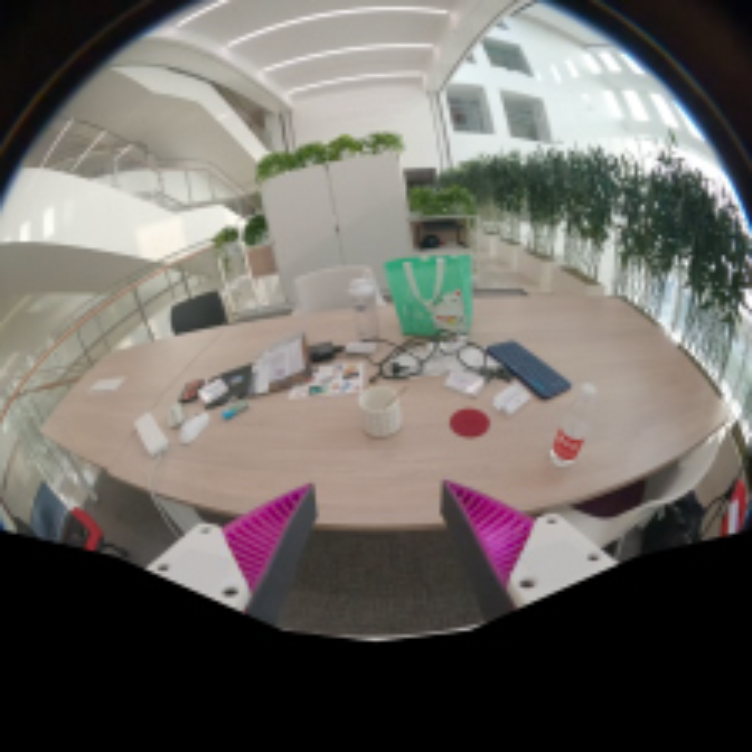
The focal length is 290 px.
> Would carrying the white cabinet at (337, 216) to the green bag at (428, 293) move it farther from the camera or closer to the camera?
Closer.
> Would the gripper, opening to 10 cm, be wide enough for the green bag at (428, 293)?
No.
